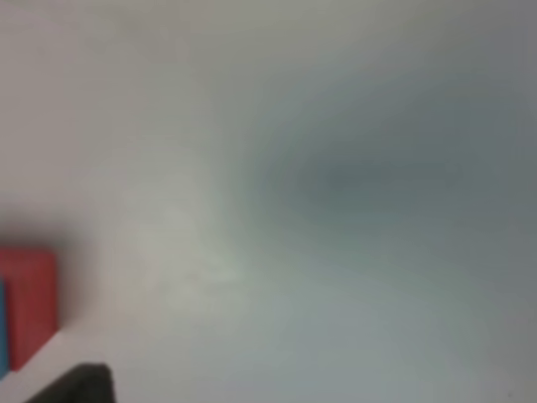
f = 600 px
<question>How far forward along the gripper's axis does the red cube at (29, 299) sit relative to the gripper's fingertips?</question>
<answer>0.115 m</answer>
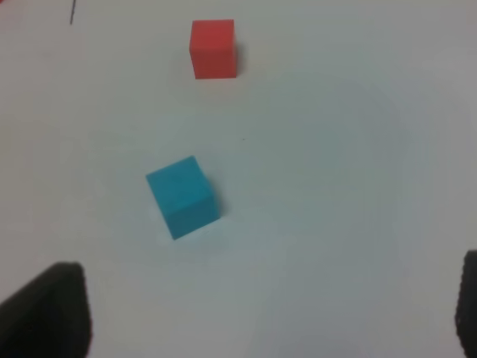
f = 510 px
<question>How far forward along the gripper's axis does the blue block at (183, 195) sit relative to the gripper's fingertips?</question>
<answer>0.239 m</answer>
